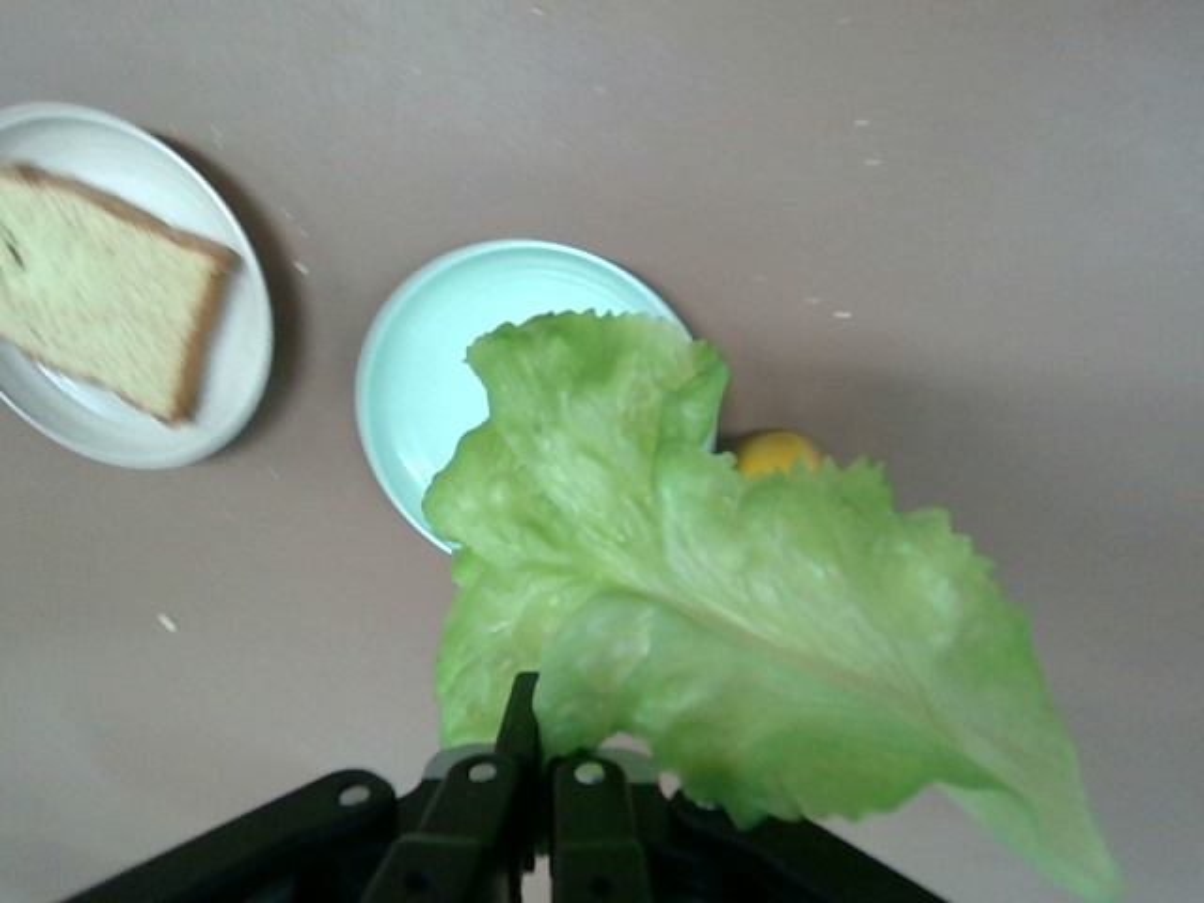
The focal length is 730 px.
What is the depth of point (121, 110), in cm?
39.6
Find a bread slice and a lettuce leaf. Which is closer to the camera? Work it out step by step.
Bread slice: at (110, 292), depth ≈ 41.1 cm
Lettuce leaf: at (813, 649), depth ≈ 11.7 cm
Depths: 11.7 < 41.1
Closer to the camera: lettuce leaf
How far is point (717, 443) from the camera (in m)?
0.42
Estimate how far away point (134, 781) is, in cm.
57.8
